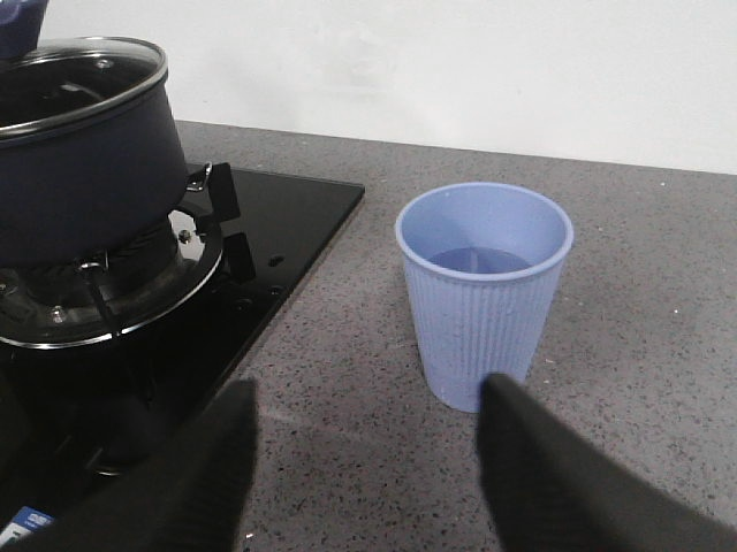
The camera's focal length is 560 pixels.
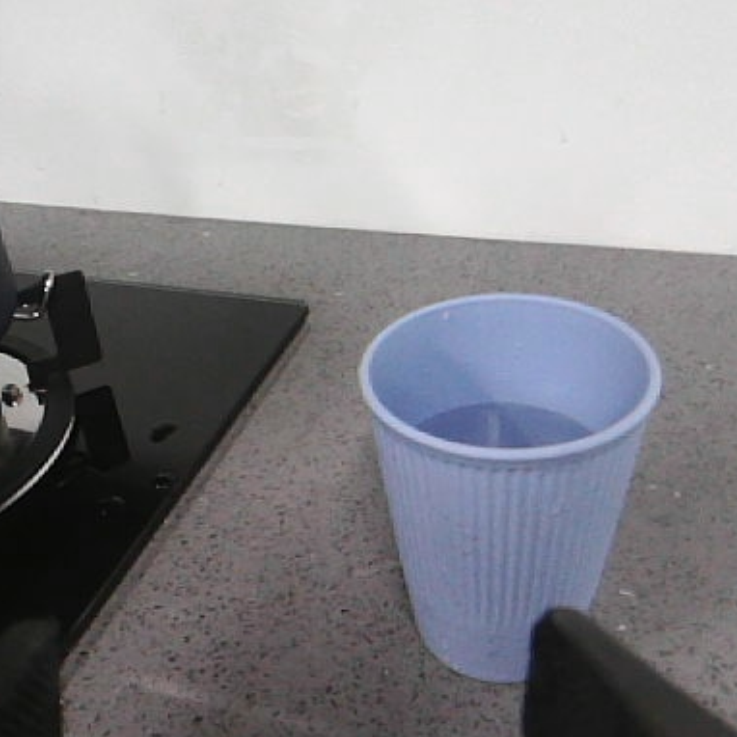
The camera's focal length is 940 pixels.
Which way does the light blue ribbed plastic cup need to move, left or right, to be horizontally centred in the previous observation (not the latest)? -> Left
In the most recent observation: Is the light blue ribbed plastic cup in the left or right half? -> Right
